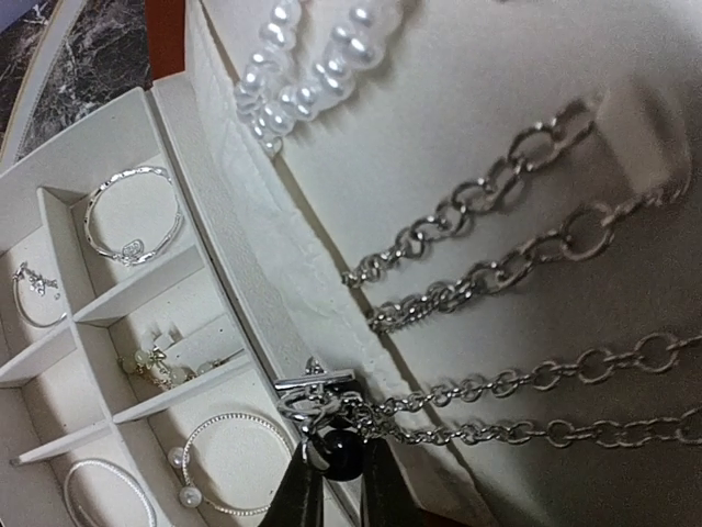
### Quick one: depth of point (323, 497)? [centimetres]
6.6 cm

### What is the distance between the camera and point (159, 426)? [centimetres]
16.9 cm

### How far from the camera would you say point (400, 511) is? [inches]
2.4 in

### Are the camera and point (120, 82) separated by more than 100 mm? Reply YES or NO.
YES

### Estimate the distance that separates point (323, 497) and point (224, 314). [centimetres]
13.3 cm

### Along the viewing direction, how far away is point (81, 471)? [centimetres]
15.9 cm

